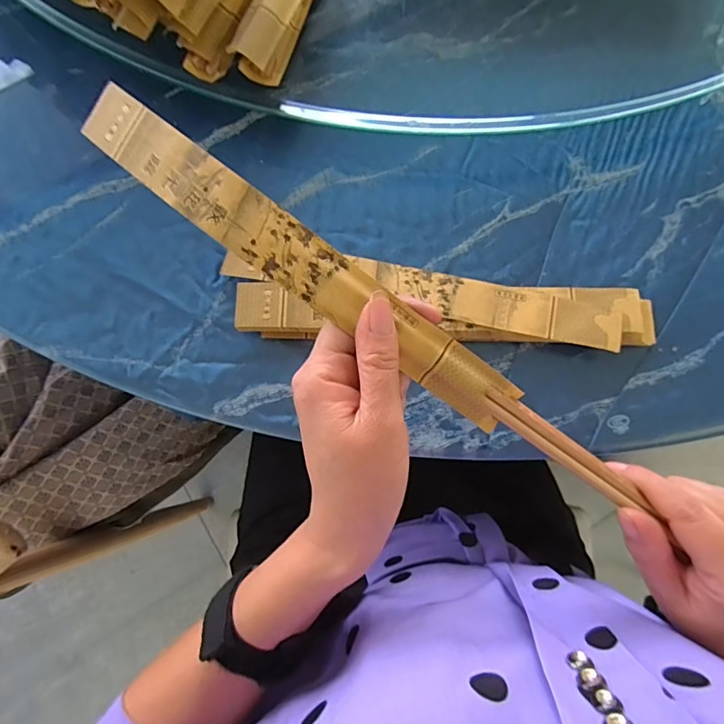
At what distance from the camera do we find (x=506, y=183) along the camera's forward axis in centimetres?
34.7

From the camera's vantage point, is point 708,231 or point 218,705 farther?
point 708,231

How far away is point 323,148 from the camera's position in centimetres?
35.0

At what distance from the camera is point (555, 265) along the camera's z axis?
0.335 m

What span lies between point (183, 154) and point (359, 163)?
6.17 inches

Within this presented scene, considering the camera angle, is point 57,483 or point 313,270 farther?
point 57,483

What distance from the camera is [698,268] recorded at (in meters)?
0.336

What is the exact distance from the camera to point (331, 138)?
350 millimetres

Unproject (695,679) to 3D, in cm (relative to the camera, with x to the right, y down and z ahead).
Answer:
(14.9, 14.2, 21.1)

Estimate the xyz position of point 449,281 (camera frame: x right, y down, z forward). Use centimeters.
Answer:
(5.8, -5.3, 31.3)

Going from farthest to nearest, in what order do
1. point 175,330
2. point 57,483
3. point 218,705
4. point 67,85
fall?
point 57,483 → point 67,85 → point 175,330 → point 218,705

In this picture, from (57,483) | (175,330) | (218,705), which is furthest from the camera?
(57,483)

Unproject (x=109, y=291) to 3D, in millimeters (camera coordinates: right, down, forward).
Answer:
(-173, -48, 323)

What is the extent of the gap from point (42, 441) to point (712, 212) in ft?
2.117

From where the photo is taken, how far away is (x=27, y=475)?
0.488m

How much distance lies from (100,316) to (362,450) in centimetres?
22.1

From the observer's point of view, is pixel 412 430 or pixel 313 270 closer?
pixel 313 270

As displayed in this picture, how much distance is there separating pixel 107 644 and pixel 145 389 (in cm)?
89.5

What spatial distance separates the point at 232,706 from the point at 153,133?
30.8 centimetres

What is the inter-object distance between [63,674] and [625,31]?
51.17 inches

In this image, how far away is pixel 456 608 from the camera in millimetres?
276

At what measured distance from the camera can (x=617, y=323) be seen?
30.7 centimetres

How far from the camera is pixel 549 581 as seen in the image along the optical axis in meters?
0.299
